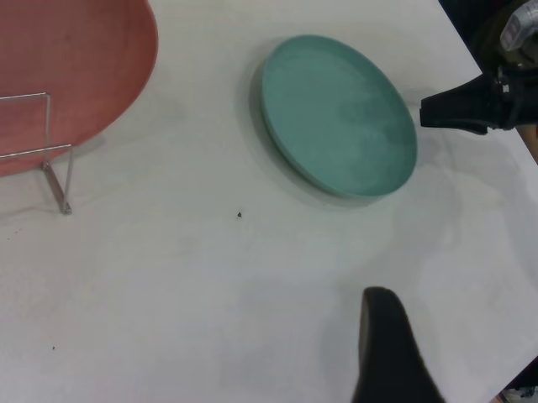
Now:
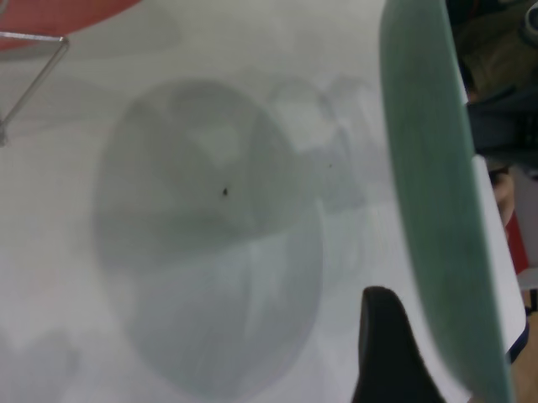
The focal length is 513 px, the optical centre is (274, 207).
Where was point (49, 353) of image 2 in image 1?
[121, 346]
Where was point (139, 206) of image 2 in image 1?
[172, 240]
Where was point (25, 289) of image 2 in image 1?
[99, 305]
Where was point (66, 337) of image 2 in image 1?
[131, 335]
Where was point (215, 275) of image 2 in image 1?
[240, 281]
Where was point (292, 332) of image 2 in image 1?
[316, 318]
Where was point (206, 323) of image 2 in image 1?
[237, 317]
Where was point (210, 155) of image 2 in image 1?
[224, 194]
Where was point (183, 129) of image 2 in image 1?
[199, 180]
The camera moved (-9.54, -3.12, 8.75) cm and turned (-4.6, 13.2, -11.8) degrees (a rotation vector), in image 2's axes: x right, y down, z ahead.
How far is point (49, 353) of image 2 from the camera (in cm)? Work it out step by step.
In image 1: (121, 346)
Lens distortion: small
With the camera's turn undone = (121, 346) rotated by (4.6, -13.2, 11.8) degrees = (-40, 265)
Shift in x = -40 - 49 = -89 px
Pixels from centre = -40 - 274 = -314 px
Depth = (focal length · move right - pixels from centre · move ahead) / shift = (513 · (-9.54) - (-314) · 8.75) / (-89) = (-4894.02 - (-2747.5)) / (-89) = -2146.52 / (-89) = 24.1 cm
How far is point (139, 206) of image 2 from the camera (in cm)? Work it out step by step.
In image 1: (172, 240)
Lens distortion: small
With the camera's turn undone = (172, 240) rotated by (4.6, -13.2, 11.8) degrees = (41, 164)
Shift in x = 41 - 139 = -98 px
Pixels from centre = 41 - 274 = -233 px
Depth = (focal length · move right - pixels from centre · move ahead) / shift = (513 · (-9.54) - (-233) · 8.75) / (-98) = (-4894.02 - (-2038.75)) / (-98) = -2855.27 / (-98) = 29.1 cm
